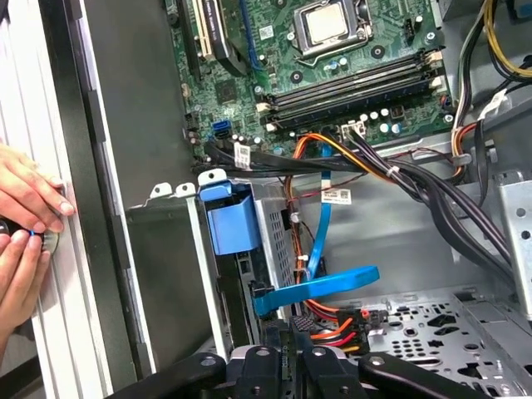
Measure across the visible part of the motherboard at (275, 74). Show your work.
True span ≈ 24.8 cm
Edge pixels: (181, 80), (442, 65)
Span in pixels = √((442 - 181)² + (80 - 65)²) = 261 px
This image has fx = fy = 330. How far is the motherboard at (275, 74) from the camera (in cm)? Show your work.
Depth = focal length · true span / span in pixels = 330 · 24.8 / 261 = 31.4 cm
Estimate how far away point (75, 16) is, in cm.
19.6
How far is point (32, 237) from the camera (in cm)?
38.9
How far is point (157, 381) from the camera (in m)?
0.094
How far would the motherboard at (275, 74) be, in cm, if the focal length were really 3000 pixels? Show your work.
Depth = focal length · true span / span in pixels = 3000 · 24.8 / 261 = 285.1 cm
